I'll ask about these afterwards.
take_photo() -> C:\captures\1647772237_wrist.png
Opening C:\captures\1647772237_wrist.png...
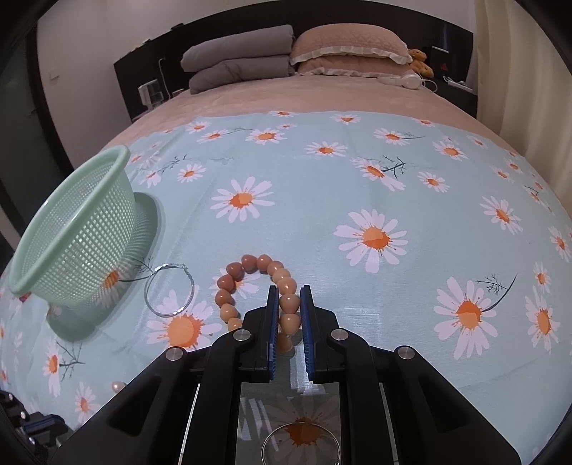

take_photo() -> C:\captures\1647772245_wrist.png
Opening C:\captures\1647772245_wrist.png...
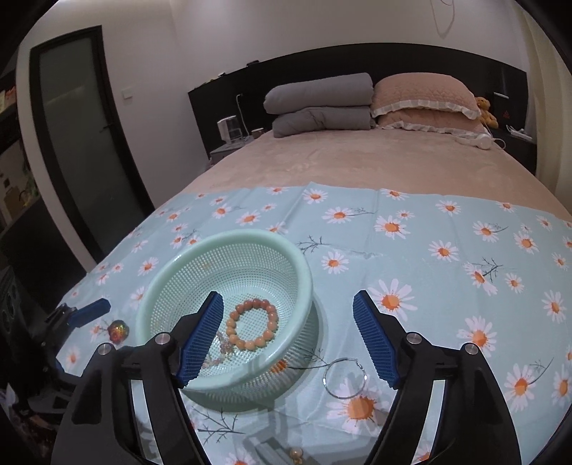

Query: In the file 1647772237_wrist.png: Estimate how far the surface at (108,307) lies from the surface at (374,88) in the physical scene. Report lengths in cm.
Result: 89.9 centimetres.
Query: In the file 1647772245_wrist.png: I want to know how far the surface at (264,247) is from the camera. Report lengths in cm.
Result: 27.7 centimetres.
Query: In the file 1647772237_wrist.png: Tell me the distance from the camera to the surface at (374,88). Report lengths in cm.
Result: 61.1 centimetres.
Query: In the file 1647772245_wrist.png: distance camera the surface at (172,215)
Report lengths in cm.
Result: 62.5 centimetres.
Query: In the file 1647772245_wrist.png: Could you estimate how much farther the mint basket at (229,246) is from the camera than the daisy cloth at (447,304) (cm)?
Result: 8.5 centimetres.
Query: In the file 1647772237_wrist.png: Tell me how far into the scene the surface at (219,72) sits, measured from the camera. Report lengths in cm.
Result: 91.7 centimetres.
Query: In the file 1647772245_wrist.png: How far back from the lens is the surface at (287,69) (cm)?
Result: 129.7 centimetres.
